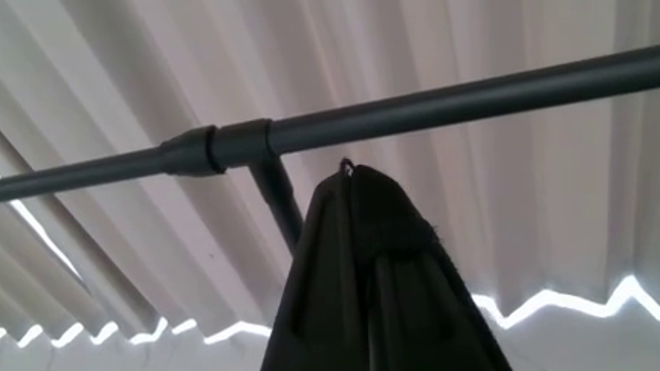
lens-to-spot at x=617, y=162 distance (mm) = 983
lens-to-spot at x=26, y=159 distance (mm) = 1176
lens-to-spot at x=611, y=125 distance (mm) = 929
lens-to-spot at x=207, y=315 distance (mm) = 1556
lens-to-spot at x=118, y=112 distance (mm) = 1032
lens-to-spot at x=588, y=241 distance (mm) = 1156
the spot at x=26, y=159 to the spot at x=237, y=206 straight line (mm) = 527
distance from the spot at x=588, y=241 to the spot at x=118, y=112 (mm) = 1087
